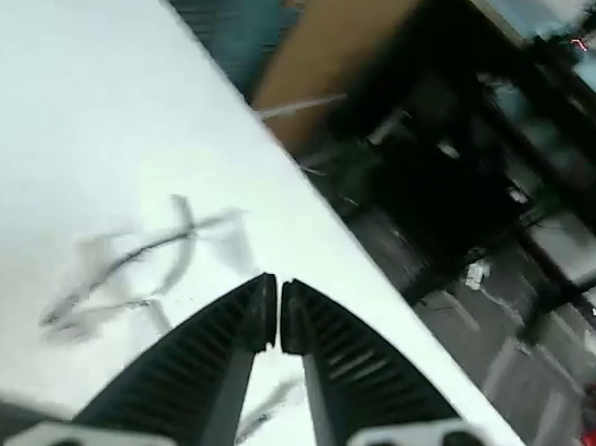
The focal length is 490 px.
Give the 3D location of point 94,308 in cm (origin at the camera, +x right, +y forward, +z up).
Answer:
(-14.6, 34.9, -6.2)

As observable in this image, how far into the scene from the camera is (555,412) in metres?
1.733

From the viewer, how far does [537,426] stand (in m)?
1.645

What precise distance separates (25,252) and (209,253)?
0.457ft

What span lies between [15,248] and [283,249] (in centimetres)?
22.2

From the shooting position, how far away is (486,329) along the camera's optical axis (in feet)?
5.924

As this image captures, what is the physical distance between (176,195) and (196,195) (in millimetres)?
19

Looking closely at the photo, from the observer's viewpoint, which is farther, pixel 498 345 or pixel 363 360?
pixel 498 345

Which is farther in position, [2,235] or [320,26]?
[320,26]

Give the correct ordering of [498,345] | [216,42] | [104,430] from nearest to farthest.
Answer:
[104,430] < [216,42] < [498,345]

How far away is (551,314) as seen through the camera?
6.815ft

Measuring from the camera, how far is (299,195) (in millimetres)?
524

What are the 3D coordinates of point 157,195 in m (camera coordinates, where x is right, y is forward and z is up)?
(-0.124, 0.431, 0.025)

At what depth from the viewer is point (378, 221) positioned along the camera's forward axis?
1816mm

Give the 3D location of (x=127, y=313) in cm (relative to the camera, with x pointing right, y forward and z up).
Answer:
(-12.5, 35.8, -6.6)

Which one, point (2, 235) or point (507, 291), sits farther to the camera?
point (507, 291)

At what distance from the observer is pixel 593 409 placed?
1845 mm

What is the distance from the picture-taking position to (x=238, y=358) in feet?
0.346

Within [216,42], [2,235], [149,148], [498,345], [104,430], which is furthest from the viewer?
[498,345]

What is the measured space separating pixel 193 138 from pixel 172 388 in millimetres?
430

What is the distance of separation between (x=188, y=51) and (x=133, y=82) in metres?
0.105

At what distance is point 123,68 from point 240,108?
13.1cm

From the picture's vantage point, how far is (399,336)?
47.2 cm
